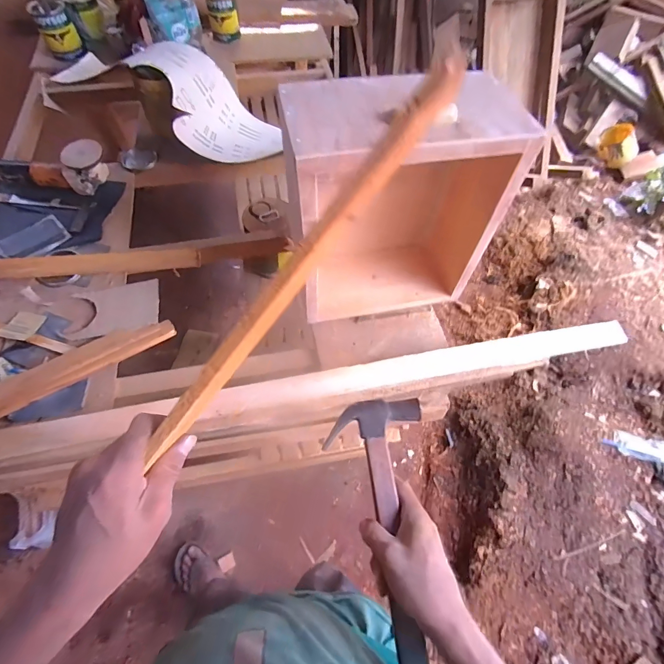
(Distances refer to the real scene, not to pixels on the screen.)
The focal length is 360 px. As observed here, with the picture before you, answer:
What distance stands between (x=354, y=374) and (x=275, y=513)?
33.51 inches

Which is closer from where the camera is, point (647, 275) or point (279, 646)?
point (279, 646)

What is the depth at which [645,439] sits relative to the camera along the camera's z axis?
1.210m

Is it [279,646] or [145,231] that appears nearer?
[279,646]

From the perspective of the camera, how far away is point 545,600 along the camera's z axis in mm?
1033

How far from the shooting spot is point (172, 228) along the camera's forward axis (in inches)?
73.89

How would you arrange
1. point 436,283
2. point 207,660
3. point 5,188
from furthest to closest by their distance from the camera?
point 5,188 > point 436,283 > point 207,660

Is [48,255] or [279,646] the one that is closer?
[279,646]

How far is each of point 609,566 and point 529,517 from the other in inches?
8.63

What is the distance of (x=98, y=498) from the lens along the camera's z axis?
0.256 m

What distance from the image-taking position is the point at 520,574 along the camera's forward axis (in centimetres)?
105.8

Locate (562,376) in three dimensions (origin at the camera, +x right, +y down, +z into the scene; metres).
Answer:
(0.873, 0.167, 1.361)

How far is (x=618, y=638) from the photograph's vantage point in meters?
0.972

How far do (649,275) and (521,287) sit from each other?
0.513 metres

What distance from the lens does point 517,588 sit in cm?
104.7

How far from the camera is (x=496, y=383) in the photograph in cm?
144.9

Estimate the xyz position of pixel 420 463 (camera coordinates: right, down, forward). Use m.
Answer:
(0.341, 0.502, 1.403)

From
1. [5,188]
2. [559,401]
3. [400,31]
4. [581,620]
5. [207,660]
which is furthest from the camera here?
[400,31]

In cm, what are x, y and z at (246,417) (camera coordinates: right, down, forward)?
(-15.0, 14.9, 63.9)

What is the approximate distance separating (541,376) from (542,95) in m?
1.312

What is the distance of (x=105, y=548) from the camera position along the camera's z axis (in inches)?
9.96

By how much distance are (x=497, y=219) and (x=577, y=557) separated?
105.3 cm

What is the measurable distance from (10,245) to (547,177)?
218.5 cm
